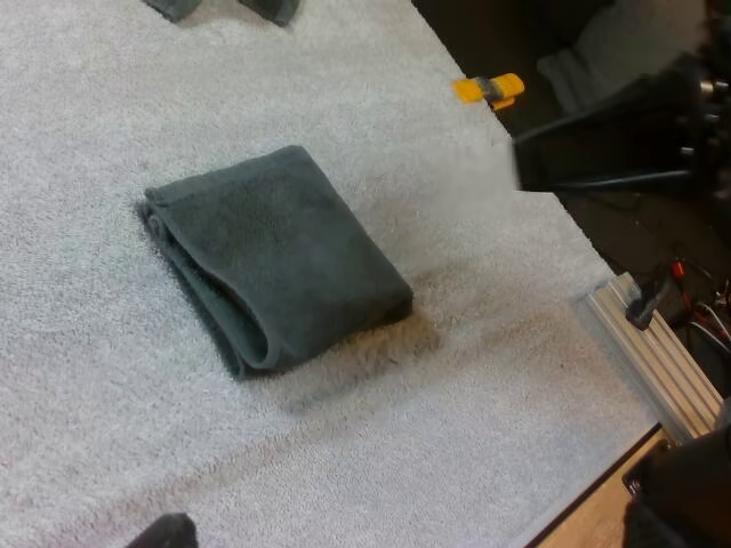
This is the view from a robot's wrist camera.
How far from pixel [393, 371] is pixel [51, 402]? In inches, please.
roughly 7.9 inches

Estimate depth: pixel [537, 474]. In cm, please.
roughly 46.8 centimetres

